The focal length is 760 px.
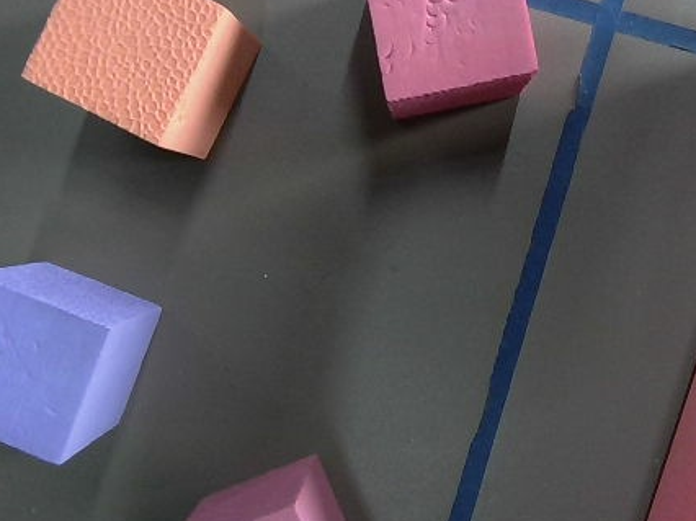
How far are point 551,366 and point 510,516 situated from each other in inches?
2.88

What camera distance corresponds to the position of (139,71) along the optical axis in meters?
0.296

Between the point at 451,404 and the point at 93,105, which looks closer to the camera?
the point at 93,105

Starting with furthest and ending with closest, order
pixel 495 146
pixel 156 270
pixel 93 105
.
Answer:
pixel 156 270 > pixel 495 146 > pixel 93 105

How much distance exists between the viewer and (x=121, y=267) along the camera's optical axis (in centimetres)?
36.4

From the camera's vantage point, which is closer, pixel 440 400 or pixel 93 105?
pixel 93 105

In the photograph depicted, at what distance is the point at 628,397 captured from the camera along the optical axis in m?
0.341

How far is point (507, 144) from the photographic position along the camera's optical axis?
1.115ft

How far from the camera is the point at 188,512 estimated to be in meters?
0.368

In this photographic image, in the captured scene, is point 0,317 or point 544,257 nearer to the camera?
point 0,317

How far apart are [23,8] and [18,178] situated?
79 millimetres

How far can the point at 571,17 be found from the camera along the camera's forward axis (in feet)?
1.092

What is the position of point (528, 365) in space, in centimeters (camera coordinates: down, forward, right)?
(4.9, 34.5, 8.4)

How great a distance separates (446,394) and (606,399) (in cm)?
7.4

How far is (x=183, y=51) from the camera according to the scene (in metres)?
0.294

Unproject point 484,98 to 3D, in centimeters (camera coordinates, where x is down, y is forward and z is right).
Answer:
(-7.1, 32.5, 6.0)

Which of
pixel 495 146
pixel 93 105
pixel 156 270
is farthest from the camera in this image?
pixel 156 270

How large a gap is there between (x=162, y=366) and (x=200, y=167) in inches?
3.74

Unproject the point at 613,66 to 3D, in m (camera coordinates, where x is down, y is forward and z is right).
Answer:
(-0.088, 0.332, 0.120)

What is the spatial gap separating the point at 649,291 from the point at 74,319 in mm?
247

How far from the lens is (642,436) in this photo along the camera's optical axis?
0.341 metres

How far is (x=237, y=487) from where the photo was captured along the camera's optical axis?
1.179 ft

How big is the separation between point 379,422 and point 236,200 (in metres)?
0.123
